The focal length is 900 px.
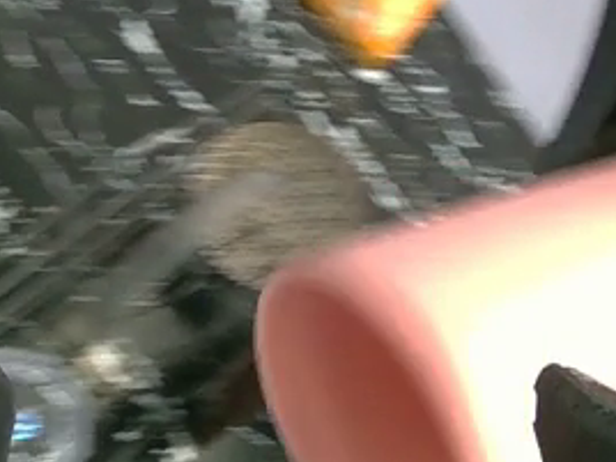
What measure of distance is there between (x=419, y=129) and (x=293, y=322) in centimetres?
62.5

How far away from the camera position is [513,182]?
0.891 m

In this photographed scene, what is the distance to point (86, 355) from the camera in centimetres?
53.9

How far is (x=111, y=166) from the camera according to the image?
603 mm

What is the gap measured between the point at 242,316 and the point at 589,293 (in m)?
0.424

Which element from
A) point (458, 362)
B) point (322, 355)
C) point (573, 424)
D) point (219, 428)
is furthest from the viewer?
point (219, 428)

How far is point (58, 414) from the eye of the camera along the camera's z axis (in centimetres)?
39.6

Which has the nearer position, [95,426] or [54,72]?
[95,426]

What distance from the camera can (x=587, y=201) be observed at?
242 millimetres

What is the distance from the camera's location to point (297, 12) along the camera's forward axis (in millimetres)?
787

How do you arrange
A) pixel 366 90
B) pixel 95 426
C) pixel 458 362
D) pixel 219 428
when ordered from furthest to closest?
pixel 366 90 > pixel 219 428 > pixel 95 426 > pixel 458 362

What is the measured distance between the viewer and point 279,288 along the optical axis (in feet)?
0.718

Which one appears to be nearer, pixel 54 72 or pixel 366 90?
pixel 54 72

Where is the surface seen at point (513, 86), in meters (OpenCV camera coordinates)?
(0.218, -0.153, 0.963)

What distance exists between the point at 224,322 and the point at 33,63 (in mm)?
216

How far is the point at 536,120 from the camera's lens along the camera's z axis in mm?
967

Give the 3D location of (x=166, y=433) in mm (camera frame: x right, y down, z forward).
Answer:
(-88, 126, 552)

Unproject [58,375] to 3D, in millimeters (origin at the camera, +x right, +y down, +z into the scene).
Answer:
(-113, 66, 402)

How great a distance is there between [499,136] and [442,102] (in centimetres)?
8.1

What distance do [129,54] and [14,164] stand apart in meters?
0.137

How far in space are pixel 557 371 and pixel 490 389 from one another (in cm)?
4.8

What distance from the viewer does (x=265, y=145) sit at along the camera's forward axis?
60.0 cm

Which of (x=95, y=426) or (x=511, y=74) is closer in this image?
(x=95, y=426)
